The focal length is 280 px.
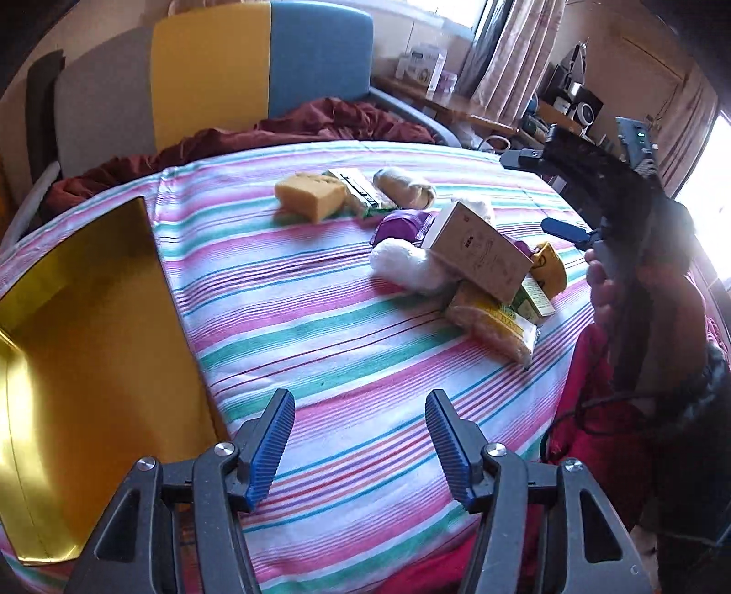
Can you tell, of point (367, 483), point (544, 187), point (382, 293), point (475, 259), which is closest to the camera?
point (367, 483)

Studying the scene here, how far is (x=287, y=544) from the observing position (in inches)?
5.24

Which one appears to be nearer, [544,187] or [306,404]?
[306,404]

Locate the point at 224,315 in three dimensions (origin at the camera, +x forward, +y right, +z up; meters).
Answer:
(0.209, -0.109, 0.002)

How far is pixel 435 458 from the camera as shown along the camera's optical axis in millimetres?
182

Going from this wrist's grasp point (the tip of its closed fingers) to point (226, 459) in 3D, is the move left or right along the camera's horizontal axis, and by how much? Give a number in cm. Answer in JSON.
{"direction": "left", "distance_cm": 3.9}

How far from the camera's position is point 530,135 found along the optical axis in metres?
1.243

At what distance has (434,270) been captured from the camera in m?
0.236

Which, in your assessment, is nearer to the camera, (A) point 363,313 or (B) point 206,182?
(A) point 363,313

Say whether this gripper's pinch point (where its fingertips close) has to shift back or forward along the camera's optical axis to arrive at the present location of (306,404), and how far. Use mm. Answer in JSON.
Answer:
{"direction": "forward", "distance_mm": 57}

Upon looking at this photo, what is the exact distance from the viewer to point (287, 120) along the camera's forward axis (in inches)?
18.99

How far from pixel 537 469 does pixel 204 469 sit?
0.327 feet

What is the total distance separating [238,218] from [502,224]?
38.2 centimetres

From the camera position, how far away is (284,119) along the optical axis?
48.4cm

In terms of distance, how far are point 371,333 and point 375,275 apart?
2.54 inches

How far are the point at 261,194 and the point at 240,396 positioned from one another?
0.244 metres

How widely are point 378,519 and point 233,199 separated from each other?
13.77 inches

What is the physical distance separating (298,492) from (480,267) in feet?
0.745

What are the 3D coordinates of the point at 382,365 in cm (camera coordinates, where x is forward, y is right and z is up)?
(21.6, 1.8, -3.7)

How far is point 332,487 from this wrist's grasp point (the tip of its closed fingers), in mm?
84

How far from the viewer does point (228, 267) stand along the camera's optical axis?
23.6cm

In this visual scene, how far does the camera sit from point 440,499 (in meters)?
0.165

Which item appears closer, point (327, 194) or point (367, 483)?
point (367, 483)

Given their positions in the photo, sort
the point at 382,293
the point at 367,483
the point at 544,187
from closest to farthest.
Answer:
the point at 367,483 → the point at 382,293 → the point at 544,187

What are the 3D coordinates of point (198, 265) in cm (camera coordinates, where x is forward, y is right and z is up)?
(23.2, -15.3, 5.0)

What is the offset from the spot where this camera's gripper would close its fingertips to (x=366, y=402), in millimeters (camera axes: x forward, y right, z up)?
(67, 5, -27)

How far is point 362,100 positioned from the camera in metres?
0.805
